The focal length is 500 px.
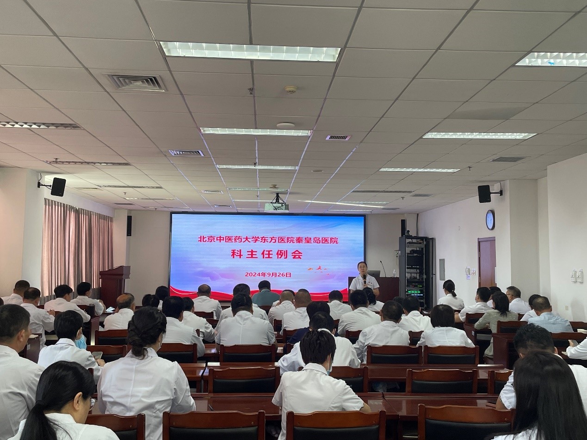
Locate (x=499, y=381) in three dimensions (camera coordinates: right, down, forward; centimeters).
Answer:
(147, 116, 357)

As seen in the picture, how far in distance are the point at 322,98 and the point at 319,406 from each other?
3.24 metres

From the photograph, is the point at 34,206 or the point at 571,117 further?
the point at 34,206

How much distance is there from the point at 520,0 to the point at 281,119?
3083 mm

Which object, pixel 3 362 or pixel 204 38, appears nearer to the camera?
pixel 3 362

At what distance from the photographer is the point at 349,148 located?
7211mm

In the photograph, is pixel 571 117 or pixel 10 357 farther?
pixel 571 117

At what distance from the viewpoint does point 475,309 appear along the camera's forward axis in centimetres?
762

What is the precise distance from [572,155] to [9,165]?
949 cm

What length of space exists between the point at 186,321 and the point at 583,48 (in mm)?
4658

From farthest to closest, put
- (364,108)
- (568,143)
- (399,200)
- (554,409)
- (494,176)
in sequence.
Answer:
1. (399,200)
2. (494,176)
3. (568,143)
4. (364,108)
5. (554,409)

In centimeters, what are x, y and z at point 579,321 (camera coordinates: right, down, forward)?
(426, 151, 745)

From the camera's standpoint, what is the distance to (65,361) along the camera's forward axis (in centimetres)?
198

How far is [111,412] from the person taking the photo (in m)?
2.72

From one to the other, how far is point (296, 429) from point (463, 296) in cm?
1146

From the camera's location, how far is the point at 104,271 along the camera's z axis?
13.5m

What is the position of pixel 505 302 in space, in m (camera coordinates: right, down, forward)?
(2.84, 1.10, 6.68)

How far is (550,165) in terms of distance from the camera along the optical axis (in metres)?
8.32

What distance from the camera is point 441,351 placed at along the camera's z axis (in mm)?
4352

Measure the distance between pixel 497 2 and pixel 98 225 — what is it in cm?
1420

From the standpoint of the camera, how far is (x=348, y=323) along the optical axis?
5828mm

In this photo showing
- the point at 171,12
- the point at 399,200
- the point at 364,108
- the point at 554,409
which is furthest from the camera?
the point at 399,200

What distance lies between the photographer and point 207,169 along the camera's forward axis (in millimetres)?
9047
